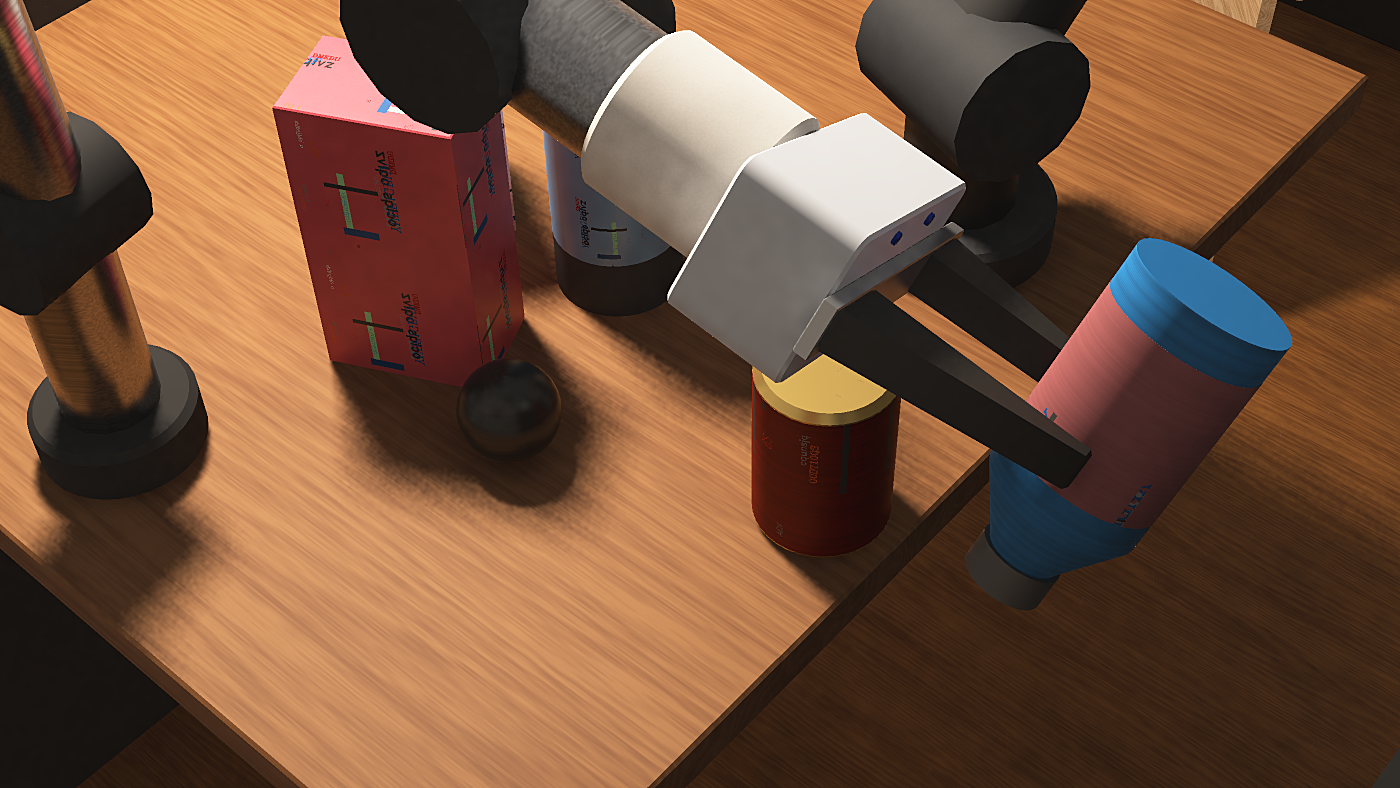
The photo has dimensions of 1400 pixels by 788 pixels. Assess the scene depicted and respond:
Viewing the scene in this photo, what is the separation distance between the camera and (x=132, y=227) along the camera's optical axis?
93.5 centimetres

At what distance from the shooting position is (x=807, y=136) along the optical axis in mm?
630

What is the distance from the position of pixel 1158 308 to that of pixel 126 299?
58.2 centimetres

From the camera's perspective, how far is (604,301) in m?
1.100

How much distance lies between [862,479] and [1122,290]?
36.1cm

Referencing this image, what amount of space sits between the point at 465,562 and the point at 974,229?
0.356 m

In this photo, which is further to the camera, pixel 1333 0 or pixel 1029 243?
pixel 1333 0

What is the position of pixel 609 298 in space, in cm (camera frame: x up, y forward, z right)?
(5.5, 109.7, -5.3)

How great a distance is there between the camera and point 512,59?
25.38 inches

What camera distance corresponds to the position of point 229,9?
132.3cm

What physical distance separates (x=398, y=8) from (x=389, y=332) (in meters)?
0.424

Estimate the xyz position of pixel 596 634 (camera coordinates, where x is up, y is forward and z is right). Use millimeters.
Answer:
(-121, 952, -52)

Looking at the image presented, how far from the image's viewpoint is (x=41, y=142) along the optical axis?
0.874 meters

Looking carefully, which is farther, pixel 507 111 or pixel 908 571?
pixel 908 571

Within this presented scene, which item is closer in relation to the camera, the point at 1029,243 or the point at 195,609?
the point at 195,609

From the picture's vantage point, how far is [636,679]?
36.73 inches

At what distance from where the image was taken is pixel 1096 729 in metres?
1.774
